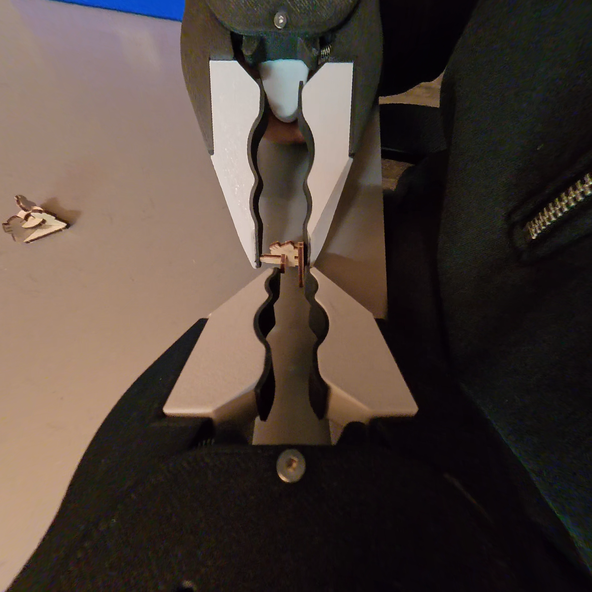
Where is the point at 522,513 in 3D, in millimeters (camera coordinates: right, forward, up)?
(43, 47, -41)

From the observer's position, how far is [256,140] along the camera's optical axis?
5.30 inches

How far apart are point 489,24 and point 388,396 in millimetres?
166

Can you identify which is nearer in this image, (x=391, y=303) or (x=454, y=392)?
(x=454, y=392)

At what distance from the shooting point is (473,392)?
0.361 feet

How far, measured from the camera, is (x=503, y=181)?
102 millimetres

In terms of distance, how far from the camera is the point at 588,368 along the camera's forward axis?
75mm

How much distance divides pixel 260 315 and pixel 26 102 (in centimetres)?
31.2

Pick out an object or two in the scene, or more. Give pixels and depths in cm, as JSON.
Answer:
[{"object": "table", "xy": [112, 144], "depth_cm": 21.0}, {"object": "zip", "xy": [561, 208], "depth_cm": 7.9}]

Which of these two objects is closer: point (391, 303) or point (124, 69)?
point (391, 303)

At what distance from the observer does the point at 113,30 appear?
0.868 ft

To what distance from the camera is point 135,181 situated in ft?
0.65

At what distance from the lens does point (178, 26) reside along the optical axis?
10.81 inches

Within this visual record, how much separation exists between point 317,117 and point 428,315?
0.13 meters

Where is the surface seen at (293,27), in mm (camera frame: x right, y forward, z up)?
(-1, 112, 121)

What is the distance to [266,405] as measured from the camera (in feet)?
0.24

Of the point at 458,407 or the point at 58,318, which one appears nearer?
the point at 458,407

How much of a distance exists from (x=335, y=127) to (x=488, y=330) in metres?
0.12
